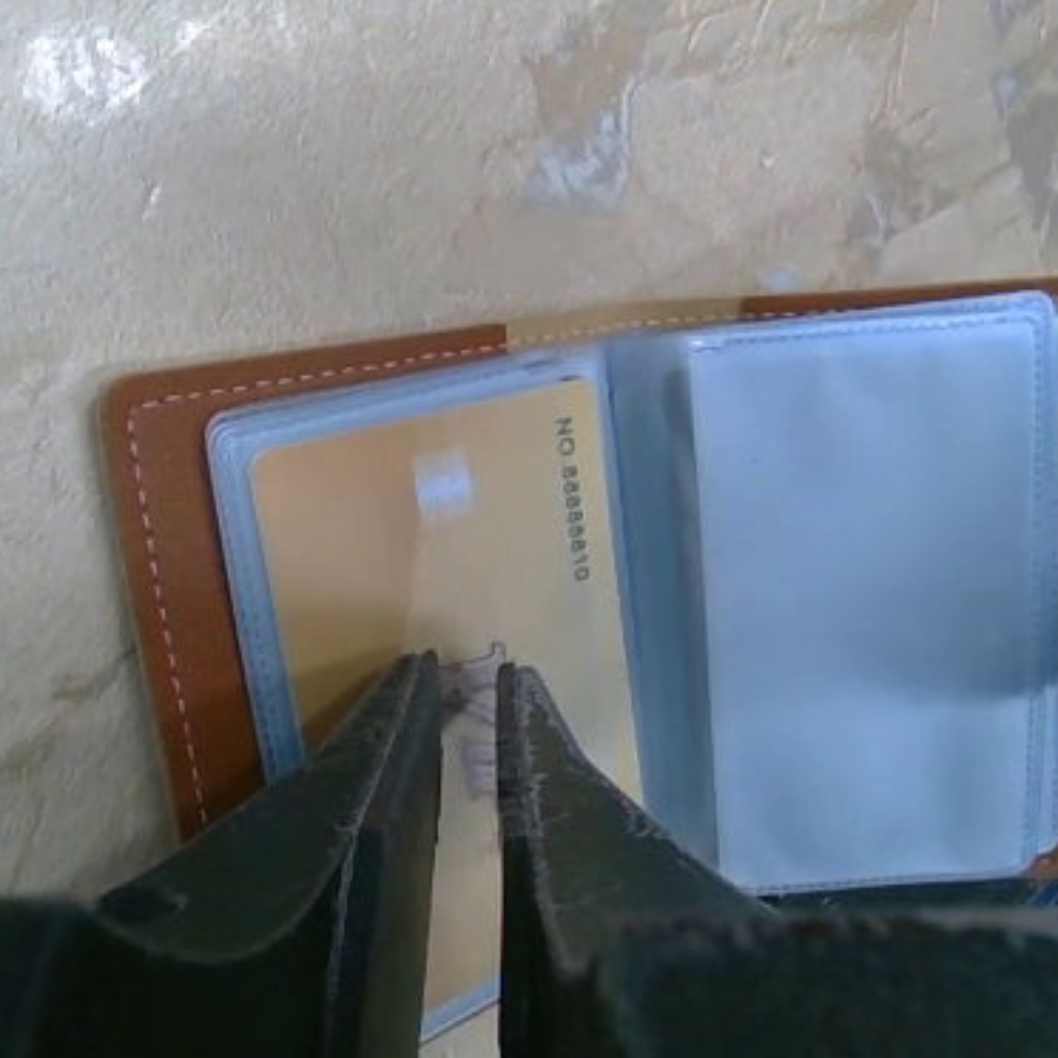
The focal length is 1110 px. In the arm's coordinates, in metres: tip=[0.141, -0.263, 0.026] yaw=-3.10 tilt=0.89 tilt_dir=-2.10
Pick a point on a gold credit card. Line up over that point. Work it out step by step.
Gold credit card: at (450, 510)
Going straight down, the gripper lands at: (463, 687)
Error right in the picture ≈ 0.003 m
Error up in the picture ≈ 0.023 m
Picture right, in the arm's axes = (cos(yaw), sin(yaw)) = (cos(-3.10), sin(-3.10)) = (-0.999, -0.042)
Picture up, in the arm's axes = (-sin(yaw), cos(yaw)) = (0.042, -0.999)
Move = error right * picture right + error up * picture up = 0.003 * (-0.999, -0.042) + 0.023 * (0.042, -0.999) = (-0.002, -0.023) m
New position = tip + move = (0.141, -0.263) + (-0.002, -0.023) = (0.139, -0.286) m
Distance to move = sqrt((-0.002)^2 + (-0.023)^2) = 0.023 m
Lined up already (within 0.02 m)? 0.023 >= 0.02, so no
